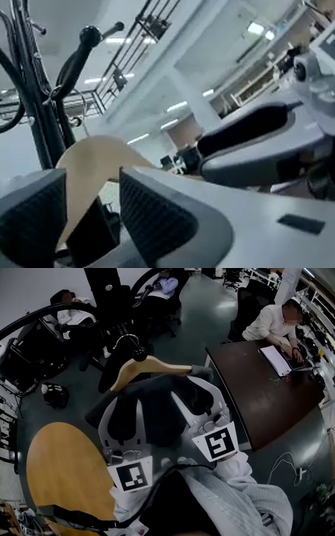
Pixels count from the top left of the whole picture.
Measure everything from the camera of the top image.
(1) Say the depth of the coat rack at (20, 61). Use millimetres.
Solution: 213mm
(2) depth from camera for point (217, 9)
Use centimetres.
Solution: 255.5cm
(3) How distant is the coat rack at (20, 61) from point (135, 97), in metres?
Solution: 4.217m
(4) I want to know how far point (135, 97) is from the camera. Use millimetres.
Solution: 4337mm
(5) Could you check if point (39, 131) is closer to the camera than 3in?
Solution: No
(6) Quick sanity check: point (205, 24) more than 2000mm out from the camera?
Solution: Yes
